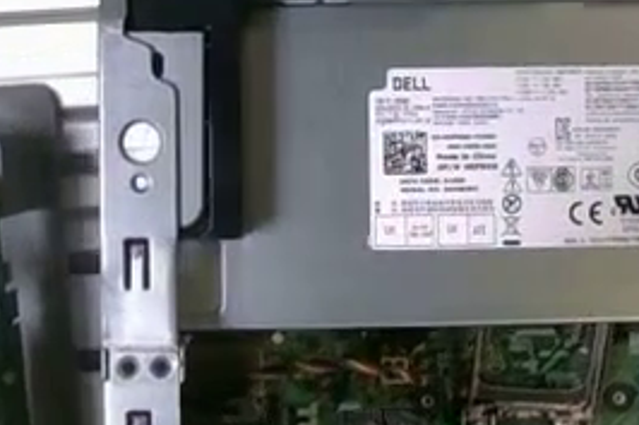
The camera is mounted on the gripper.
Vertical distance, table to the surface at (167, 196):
16.5 cm.
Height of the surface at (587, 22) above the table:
14.8 cm.
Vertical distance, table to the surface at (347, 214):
14.9 cm.
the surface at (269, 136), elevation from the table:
15.0 cm.
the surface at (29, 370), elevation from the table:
0.0 cm.
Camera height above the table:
37.3 cm.
